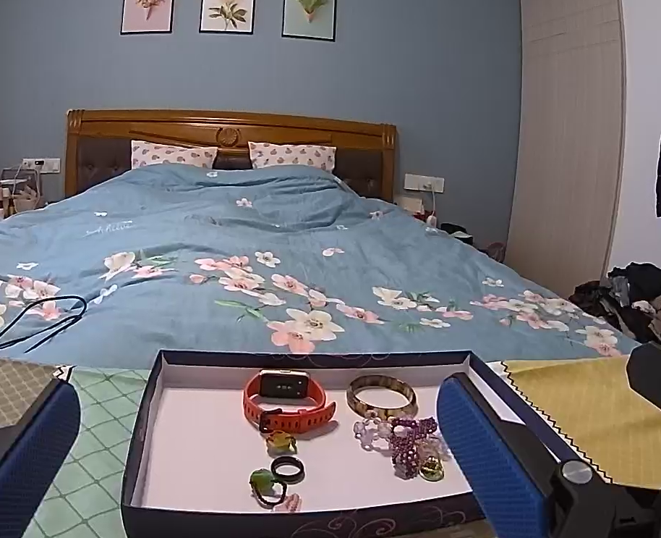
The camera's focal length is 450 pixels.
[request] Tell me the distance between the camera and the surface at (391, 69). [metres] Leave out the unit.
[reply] 2.35
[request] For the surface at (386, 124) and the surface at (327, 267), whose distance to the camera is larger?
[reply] surface at (386, 124)
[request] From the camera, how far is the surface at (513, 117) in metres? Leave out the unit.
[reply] 2.56
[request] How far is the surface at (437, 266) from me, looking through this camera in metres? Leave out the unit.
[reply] 1.25
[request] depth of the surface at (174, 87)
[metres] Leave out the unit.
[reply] 2.16
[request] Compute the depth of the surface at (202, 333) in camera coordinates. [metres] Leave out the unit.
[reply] 0.58
